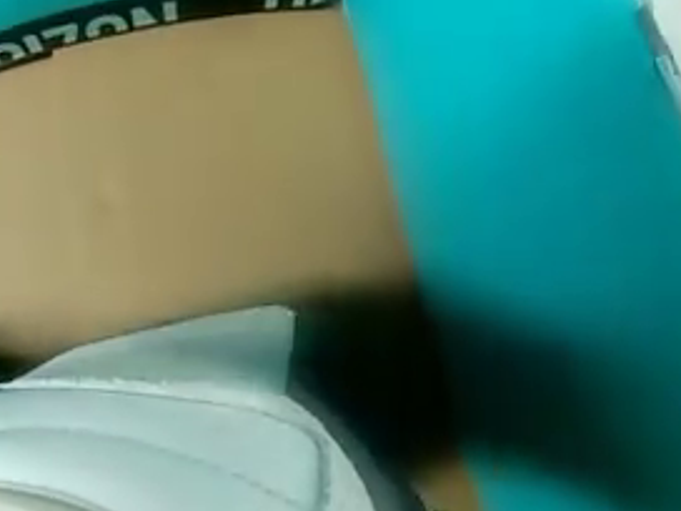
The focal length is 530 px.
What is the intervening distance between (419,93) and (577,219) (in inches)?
3.45

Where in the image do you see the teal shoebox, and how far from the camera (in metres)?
[564,166], 0.114 metres

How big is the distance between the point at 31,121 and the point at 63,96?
0.018 m

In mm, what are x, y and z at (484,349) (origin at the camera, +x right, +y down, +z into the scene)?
(49, 32, 173)

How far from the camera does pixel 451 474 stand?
201 millimetres

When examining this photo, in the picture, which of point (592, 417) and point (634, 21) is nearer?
point (634, 21)

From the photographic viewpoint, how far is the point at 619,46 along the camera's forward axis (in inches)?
3.42

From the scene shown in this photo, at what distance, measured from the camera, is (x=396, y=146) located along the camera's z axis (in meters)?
0.211

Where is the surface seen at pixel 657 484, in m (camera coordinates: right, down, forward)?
(0.072, 0.051, 0.097)

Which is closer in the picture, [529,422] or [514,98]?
[514,98]

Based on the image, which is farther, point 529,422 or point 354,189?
point 354,189

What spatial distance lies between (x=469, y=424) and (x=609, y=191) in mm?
128

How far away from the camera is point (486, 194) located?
0.498ft

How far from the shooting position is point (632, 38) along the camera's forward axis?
83 mm

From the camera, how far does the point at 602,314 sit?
11.0 centimetres

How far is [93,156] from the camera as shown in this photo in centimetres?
20.6

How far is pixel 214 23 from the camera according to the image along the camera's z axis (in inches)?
8.84
